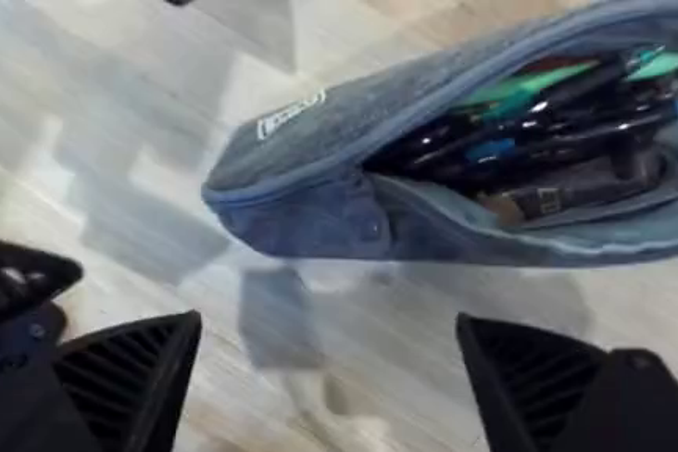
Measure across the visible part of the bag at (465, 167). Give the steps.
Physical span: about 9.9 cm
Endpoints: (465, 43), (465, 262)
Apparent span = 262 - 43 = 219 px
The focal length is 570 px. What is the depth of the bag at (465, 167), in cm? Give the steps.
Distance = focal length * physical span / apparent span = 570 * 9.9 / 219 = 25.8 cm
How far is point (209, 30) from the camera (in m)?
0.32
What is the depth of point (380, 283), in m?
0.32
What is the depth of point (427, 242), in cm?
27.5
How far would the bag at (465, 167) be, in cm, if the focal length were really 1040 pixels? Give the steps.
Distance = focal length * physical span / apparent span = 1040 * 9.9 / 219 = 47.0 cm
